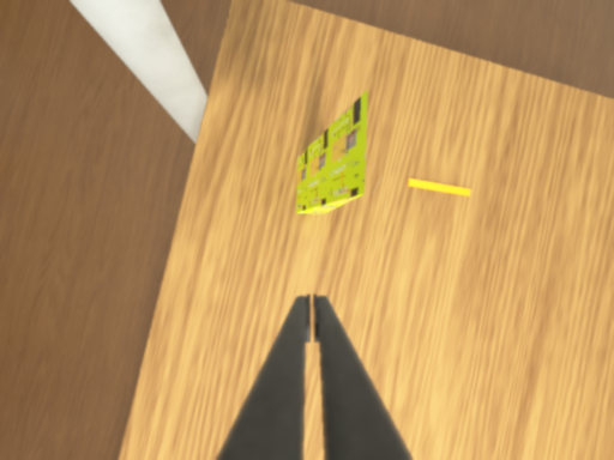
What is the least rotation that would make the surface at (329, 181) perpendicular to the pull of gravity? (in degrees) 79 degrees
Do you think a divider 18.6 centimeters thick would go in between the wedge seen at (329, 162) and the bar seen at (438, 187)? No
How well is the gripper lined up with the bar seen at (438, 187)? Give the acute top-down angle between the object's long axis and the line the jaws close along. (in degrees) 9 degrees
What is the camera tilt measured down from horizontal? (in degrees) 84 degrees
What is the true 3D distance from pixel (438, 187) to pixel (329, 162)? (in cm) 18.0 centimeters
